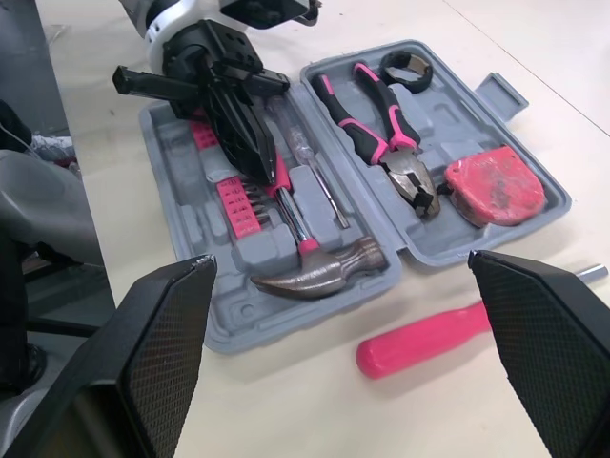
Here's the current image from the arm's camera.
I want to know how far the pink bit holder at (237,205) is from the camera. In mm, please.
238 mm

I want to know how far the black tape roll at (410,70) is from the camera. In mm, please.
327 mm

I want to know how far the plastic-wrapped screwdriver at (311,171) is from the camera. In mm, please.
258 mm

